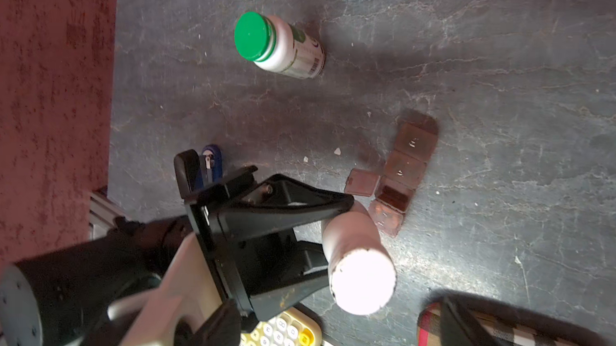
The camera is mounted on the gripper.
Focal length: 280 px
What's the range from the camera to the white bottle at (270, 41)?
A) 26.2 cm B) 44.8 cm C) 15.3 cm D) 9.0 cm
A
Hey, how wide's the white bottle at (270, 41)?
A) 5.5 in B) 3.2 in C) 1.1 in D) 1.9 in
D
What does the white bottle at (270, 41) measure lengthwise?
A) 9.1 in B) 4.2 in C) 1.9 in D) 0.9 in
B
